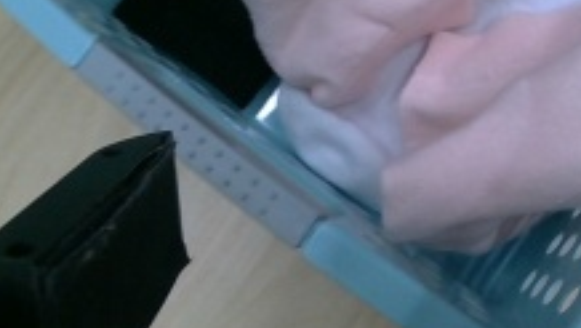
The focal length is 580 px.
If I'm looking through this camera, how far away is the spot at <222, 238>? Answer in a sentence.

From the look of it, the spot at <222, 238> is 23.5 centimeters from the camera.

Okay, the spot at <118, 137> versus the spot at <579, 185>: which one's closer to the camera? Answer in a sentence.

Looking at the spot at <118, 137> and the spot at <579, 185>, what sits nearer the lens is the spot at <579, 185>.

closer to camera: the spot at <518, 22> or the spot at <214, 145>? Answer in a sentence.

Of the spot at <518, 22> and the spot at <214, 145>, nearest the camera position is the spot at <214, 145>.

So which is further, the spot at <145, 297> or the spot at <451, 84>? Answer in a sentence.

Checking the spot at <145, 297> against the spot at <451, 84>, the farther from the camera turns out to be the spot at <451, 84>.

what is distance between the spot at <145, 297> and the spot at <214, 145>
Answer in a sentence.

As the crow flies, the spot at <145, 297> to the spot at <214, 145> is 6.7 centimeters.

Distance, the spot at <222, 238> to the spot at <579, 185>? Answer in a sentence.

The spot at <222, 238> and the spot at <579, 185> sit about 14.0 centimeters from each other.

